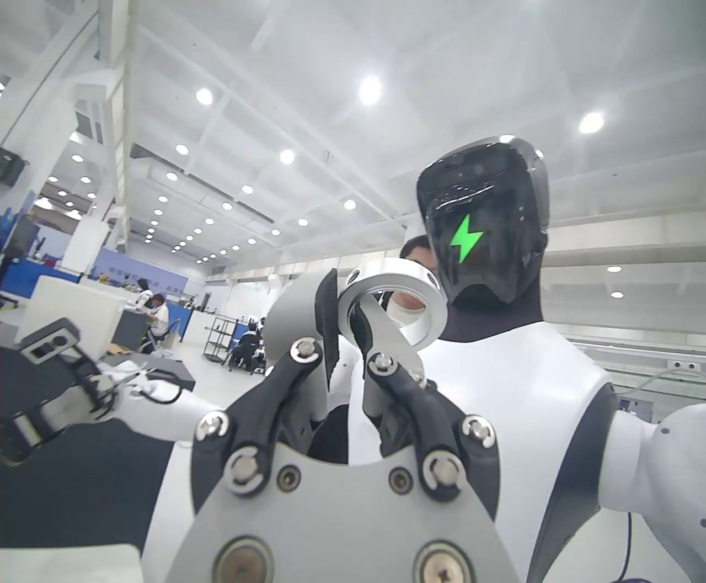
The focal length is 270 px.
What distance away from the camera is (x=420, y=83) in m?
3.467

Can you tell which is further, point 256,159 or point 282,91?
point 256,159

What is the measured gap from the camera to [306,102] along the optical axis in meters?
4.041

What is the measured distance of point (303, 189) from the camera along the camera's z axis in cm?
586.2

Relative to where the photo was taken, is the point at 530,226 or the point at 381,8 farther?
the point at 381,8

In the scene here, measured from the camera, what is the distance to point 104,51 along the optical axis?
3555mm

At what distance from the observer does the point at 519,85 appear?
10.519 ft

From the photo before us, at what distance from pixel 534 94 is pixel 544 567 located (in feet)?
15.789

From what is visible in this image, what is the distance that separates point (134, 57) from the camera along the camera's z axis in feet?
12.513

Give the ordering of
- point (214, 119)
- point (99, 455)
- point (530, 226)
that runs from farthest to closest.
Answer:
point (214, 119) → point (99, 455) → point (530, 226)

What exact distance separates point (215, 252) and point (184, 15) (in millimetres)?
5245

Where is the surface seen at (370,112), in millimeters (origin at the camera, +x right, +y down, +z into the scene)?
(407, -2803, 3964)

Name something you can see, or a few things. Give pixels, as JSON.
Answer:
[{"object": "metal ring", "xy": [389, 273]}]

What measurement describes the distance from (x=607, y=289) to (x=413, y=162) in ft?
17.078

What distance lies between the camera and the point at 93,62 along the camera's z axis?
12.065 ft

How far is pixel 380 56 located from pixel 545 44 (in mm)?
1966

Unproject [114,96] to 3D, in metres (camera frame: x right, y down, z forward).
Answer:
(-3.910, -3.376, 4.095)

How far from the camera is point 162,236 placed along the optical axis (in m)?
7.097
